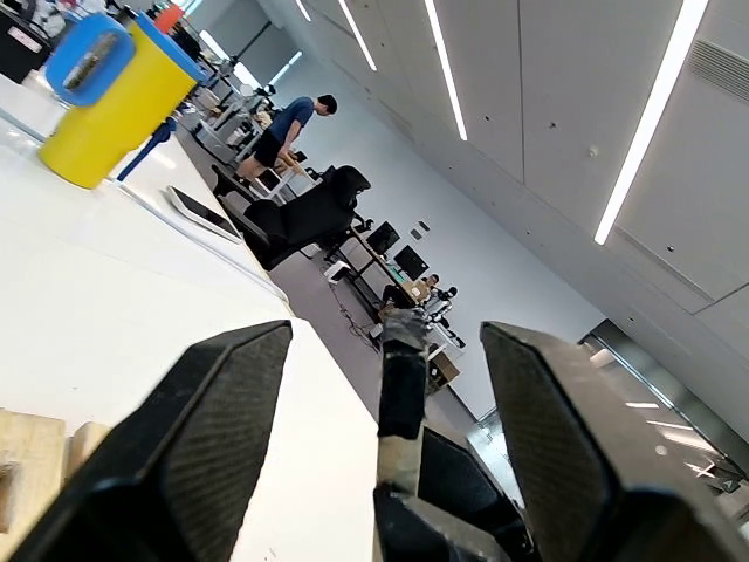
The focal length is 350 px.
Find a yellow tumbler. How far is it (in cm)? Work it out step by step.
Location: (144, 76)
Edges: (40, 158), (159, 30)
Span in pixels = √((159 - 40)² + (158 - 30)²) = 175 px
Physical span ≈ 21.0 cm
Depth = focal length · physical span / span in pixels = 350 · 21.0 / 175 = 42.0 cm
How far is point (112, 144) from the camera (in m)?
0.435
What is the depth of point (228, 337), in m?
0.077
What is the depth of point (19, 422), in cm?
18.9
